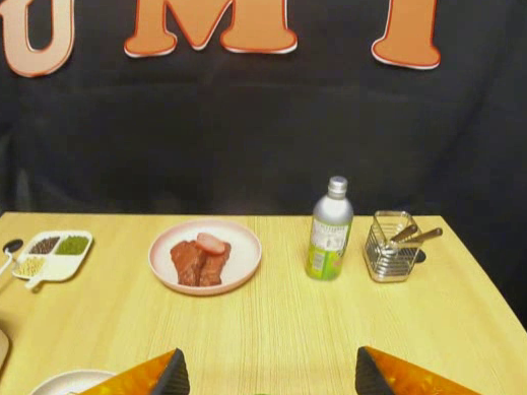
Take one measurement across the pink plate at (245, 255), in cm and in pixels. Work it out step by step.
Real size ≈ 21.5 cm
Edge pixels: (149, 256), (260, 256)
Size in pixels = 260 - 149 = 111 px
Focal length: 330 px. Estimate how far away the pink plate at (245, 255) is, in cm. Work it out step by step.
Distance from the camera = focal length × real size / size in pixels = 330 × 21.5 / 111 = 63.9 cm
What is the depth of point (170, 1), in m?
0.544
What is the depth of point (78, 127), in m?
0.758
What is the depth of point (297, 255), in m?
0.658
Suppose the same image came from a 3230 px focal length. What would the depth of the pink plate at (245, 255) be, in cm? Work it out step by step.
Distance from the camera = focal length × real size / size in pixels = 3230 × 21.5 / 111 = 625.6 cm
